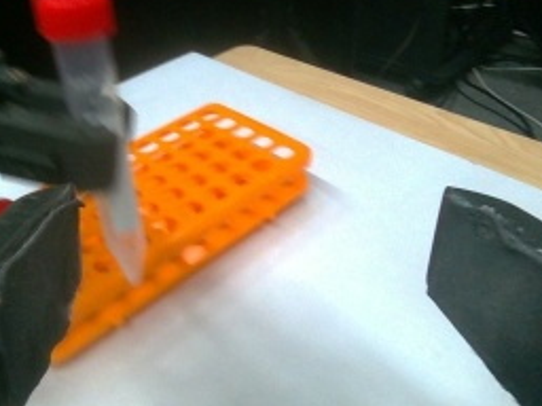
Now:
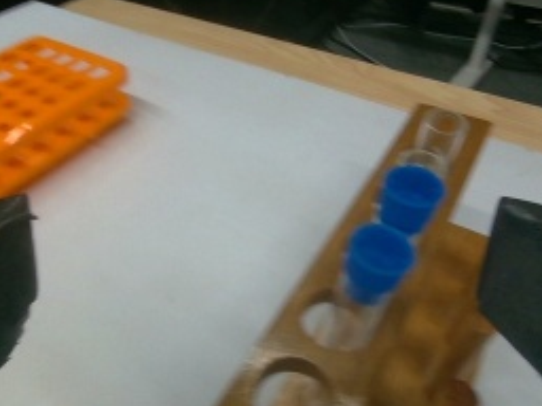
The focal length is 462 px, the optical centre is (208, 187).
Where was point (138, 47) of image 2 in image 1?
[303, 112]
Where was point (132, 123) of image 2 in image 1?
[306, 203]
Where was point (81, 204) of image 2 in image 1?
[261, 291]
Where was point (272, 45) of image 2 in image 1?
[444, 117]
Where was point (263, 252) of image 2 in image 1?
[472, 386]
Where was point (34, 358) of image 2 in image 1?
out of view
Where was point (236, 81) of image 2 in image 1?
[414, 163]
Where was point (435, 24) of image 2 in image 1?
out of view
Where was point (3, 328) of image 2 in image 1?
on the gripper
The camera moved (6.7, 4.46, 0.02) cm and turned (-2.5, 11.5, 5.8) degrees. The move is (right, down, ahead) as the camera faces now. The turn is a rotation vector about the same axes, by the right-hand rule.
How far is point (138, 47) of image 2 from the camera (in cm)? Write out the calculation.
Match in image 1: (303, 112)
Lens distortion: small
Without the rotation = (303, 112) rotated by (2.5, -11.5, -5.8) degrees = (201, 88)
Shift in x = 201 - 138 = 63 px
Pixels from centre = 201 - 208 = -7 px
Depth = (focal length · move right - pixels from centre · move ahead) / shift = (462 · 6.7 - (-7) · 0.02) / 63 = (3095.4 - (-0.14)) / 63 = 3095.54 / 63 = 49.1 cm
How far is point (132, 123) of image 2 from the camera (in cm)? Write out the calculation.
Match in image 1: (306, 203)
Lens distortion: small
Without the rotation = (306, 203) rotated by (2.5, -11.5, -5.8) degrees = (212, 178)
Shift in x = 212 - 132 = 80 px
Pixels from centre = 212 - 208 = 4 px
Depth = (focal length · move right - pixels from centre · move ahead) / shift = (462 · 6.7 - 4 · 0.02) / 80 = (3095.4 - 0.08) / 80 = 3095.32 / 80 = 38.7 cm
